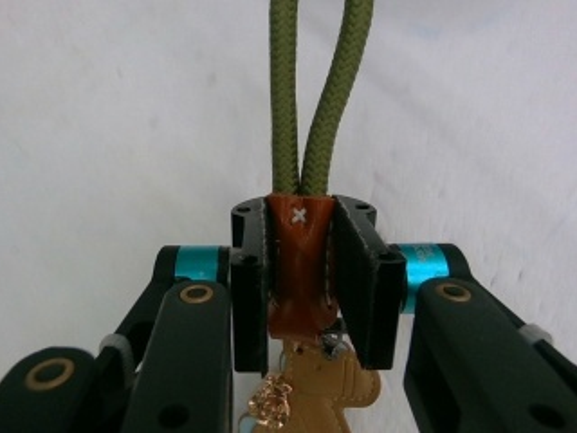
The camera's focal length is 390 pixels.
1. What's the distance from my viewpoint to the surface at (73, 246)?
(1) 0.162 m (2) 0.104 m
(1) 0.162 m
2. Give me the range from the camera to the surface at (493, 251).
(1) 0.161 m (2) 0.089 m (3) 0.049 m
(1) 0.161 m
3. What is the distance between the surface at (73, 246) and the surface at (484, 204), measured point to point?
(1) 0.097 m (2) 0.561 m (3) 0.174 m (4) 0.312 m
(3) 0.174 m
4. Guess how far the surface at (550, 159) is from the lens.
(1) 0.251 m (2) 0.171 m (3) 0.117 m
(2) 0.171 m
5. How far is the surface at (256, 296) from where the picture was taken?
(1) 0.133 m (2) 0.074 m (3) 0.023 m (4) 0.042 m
(2) 0.074 m
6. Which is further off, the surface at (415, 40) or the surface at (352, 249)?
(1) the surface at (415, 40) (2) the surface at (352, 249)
(1) the surface at (415, 40)
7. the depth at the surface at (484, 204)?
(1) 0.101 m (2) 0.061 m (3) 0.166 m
(3) 0.166 m
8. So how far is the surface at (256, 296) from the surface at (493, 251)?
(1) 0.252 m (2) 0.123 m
(2) 0.123 m
